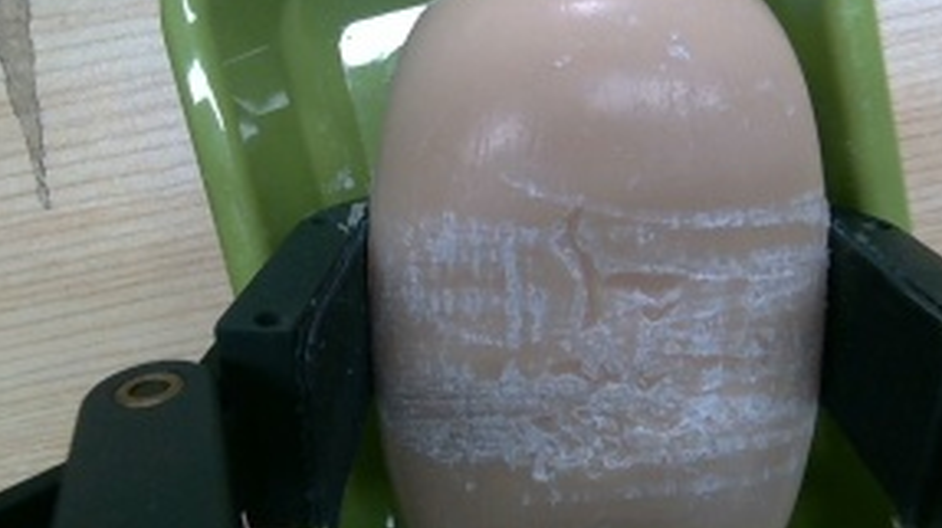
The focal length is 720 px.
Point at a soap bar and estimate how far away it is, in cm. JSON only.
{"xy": [599, 234], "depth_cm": 7.1}
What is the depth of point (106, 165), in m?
0.13
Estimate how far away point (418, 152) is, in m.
0.07
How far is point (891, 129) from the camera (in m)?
0.09
